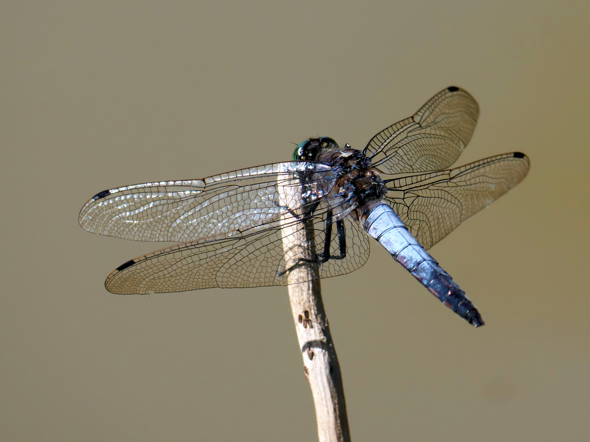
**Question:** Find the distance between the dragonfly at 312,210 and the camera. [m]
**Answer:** That's 0.077 m.

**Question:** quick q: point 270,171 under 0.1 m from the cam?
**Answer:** Yes.

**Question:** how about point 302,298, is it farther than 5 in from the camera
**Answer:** No.

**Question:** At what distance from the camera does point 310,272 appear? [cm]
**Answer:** Point 310,272 sits about 7.6 cm away.

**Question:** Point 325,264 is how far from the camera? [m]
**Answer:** About 0.077 m.

